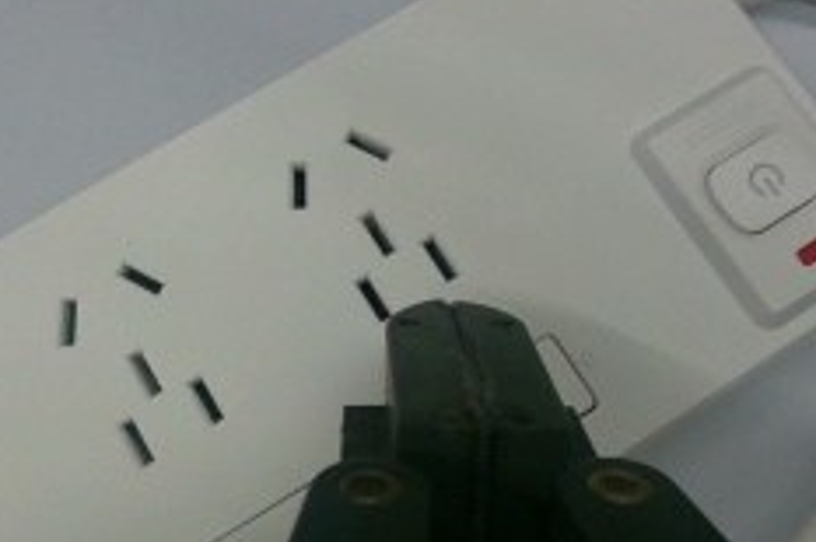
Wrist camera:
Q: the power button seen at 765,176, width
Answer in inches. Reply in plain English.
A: About 0.7 inches, judging by the image.
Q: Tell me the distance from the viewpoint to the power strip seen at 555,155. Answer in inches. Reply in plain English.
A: That's 5.1 inches.
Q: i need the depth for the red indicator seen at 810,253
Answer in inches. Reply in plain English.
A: The red indicator seen at 810,253 sits about 4.8 inches away.
